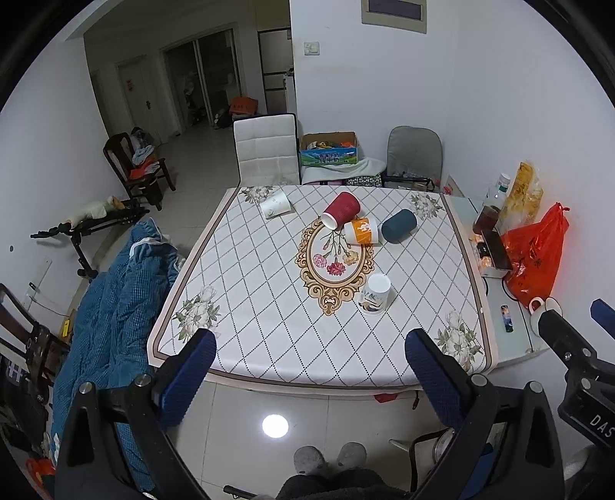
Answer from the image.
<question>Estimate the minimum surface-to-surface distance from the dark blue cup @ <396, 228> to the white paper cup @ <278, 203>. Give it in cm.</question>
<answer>29.6</answer>
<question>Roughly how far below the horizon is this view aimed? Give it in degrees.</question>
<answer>48</answer>
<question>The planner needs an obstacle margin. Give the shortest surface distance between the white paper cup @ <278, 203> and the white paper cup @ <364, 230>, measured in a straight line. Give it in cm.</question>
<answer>20.6</answer>
